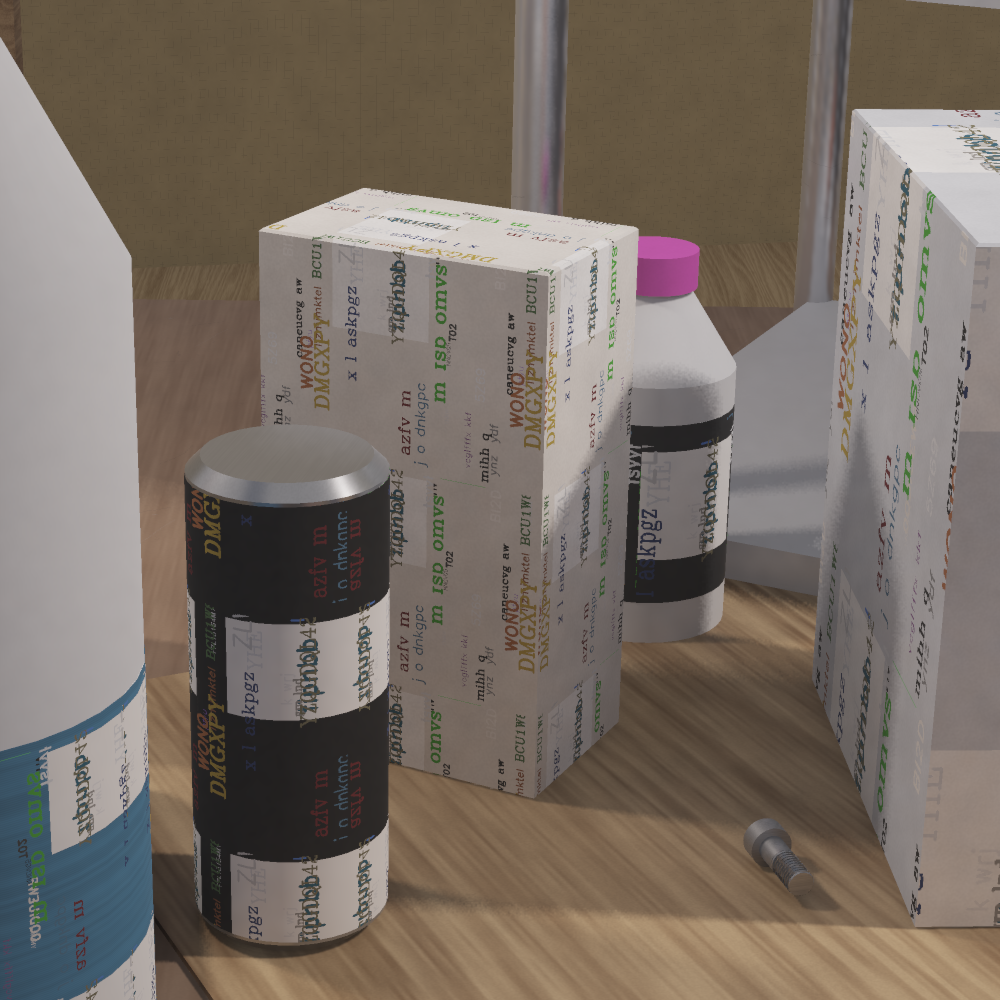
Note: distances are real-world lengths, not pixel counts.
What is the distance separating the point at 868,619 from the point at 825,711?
0.247 feet

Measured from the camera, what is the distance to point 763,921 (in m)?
0.688

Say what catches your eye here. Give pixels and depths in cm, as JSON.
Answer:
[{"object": "bolt", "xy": [777, 855], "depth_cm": 70.4}]

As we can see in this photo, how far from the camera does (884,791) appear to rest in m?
0.723

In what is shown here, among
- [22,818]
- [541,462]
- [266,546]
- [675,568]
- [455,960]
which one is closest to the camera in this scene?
[22,818]

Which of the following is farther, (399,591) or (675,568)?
(675,568)

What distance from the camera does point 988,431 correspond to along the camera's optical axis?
2.081 ft

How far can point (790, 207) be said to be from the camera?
4217 millimetres

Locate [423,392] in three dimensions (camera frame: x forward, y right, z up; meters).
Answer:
(0.725, -0.022, 0.031)

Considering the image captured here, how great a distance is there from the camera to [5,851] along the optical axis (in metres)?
0.443

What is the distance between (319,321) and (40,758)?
0.309 meters

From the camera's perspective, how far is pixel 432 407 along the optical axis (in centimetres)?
72.5

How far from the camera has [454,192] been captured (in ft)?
13.371

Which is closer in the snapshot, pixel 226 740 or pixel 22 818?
pixel 22 818

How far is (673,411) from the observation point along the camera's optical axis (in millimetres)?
835

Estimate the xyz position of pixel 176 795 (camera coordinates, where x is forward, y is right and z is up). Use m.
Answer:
(0.751, -0.098, -0.089)

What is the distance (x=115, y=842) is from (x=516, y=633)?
283mm

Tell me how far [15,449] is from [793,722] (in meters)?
0.432
